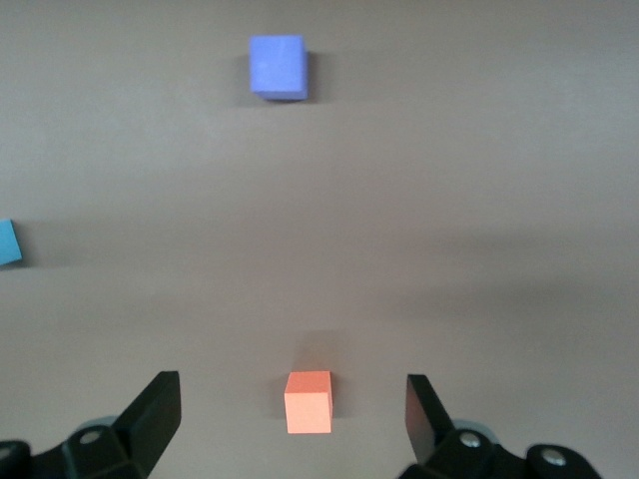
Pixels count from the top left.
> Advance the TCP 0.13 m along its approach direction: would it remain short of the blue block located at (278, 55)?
Yes
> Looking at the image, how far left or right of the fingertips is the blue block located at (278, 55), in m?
0.036 m to the left
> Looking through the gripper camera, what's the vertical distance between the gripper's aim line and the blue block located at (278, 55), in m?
0.238 m up
